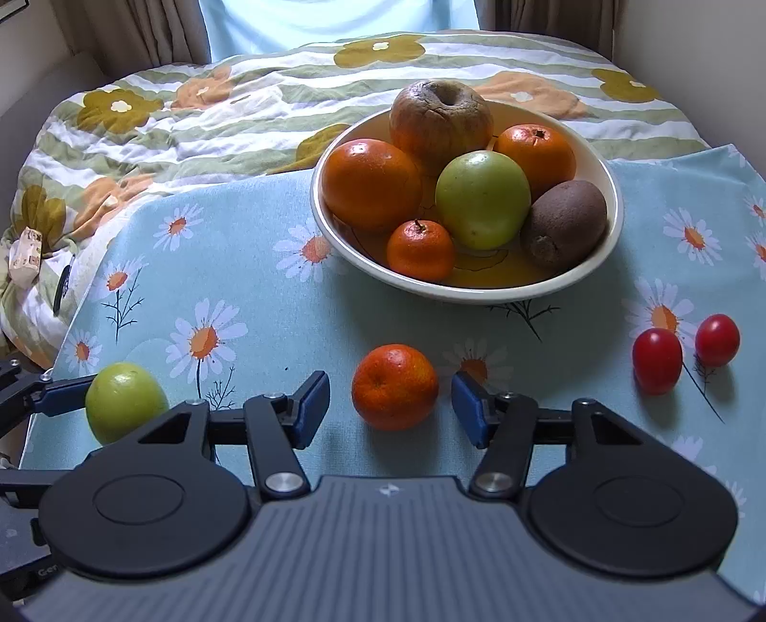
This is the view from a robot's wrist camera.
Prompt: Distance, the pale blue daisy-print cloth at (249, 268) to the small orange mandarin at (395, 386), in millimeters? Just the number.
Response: 139

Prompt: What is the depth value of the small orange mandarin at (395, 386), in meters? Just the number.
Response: 0.144

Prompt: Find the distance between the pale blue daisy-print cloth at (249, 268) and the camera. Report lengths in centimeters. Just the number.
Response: 22.8

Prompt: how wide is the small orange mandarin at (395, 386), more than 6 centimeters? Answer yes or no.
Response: No.

